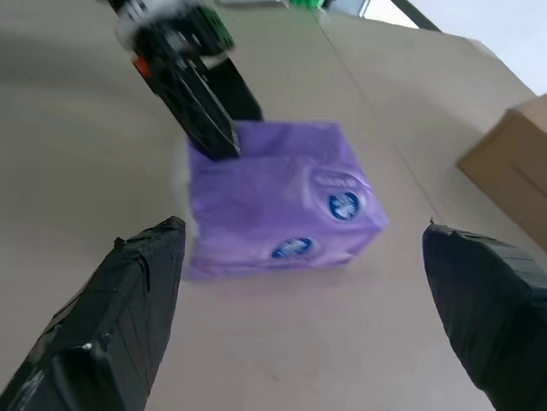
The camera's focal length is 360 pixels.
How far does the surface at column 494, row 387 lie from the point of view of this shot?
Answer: 0.070 metres.
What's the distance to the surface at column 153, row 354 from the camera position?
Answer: 0.075 metres.
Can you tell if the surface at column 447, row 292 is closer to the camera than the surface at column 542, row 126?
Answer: Yes.
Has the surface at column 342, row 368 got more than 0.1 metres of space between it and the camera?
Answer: Yes.
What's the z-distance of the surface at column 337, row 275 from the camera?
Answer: 0.248 metres.
